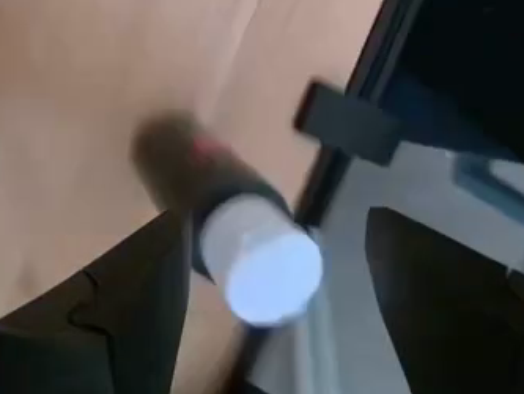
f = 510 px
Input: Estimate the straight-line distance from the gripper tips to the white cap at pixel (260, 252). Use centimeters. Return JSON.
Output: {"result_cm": 1.8}
